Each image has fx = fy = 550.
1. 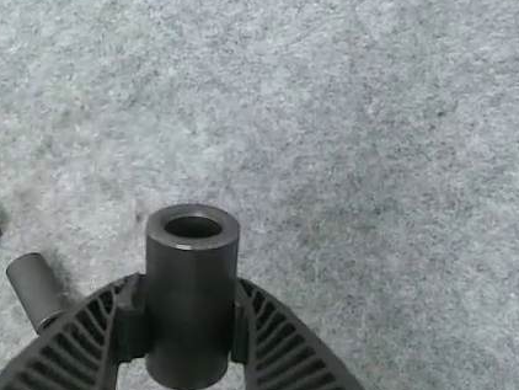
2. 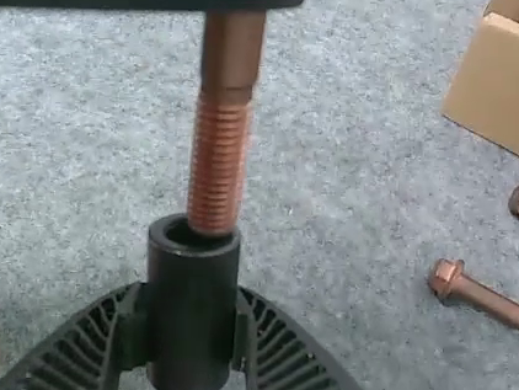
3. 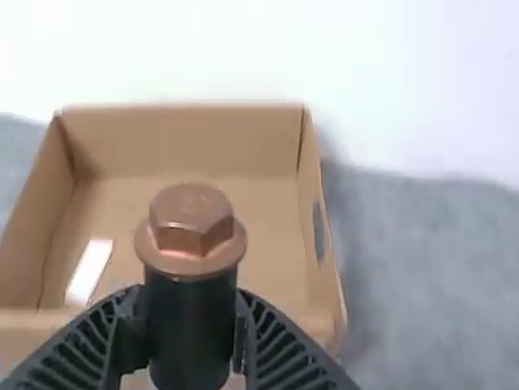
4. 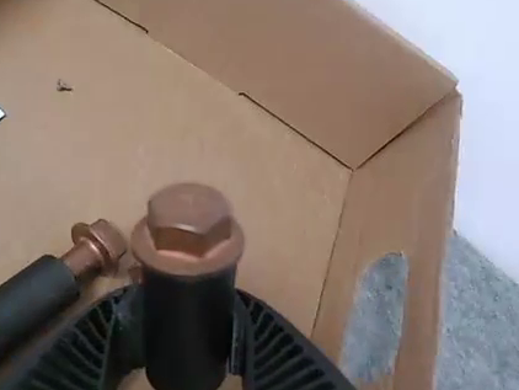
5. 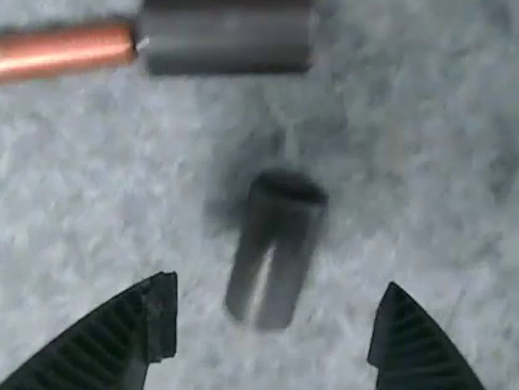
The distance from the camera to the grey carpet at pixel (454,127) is 5 in.
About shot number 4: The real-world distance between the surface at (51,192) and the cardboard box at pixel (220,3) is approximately 4 in.
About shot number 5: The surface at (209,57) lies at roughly 4 in from the camera.
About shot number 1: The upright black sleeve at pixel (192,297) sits 5 in from the camera.
